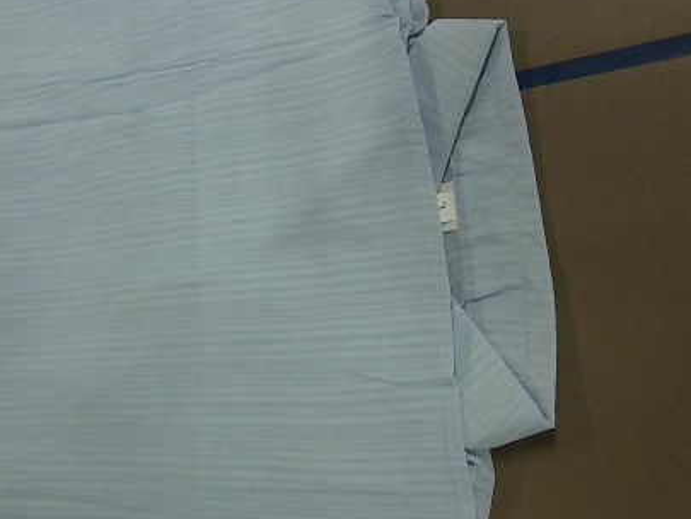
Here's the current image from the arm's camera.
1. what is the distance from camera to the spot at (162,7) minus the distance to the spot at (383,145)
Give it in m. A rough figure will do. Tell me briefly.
Around 0.08 metres deeper.
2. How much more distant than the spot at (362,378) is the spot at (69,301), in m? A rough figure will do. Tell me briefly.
0.09 metres, approximately.
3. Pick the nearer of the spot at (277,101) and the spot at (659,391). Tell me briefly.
The spot at (659,391), I think.
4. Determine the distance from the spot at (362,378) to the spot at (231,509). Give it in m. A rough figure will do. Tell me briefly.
Roughly 0.11 metres.
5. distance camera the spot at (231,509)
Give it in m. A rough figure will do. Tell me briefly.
Maybe 0.44 metres.
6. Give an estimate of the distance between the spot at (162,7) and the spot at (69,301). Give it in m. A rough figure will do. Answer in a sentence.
It's about 0.20 metres.
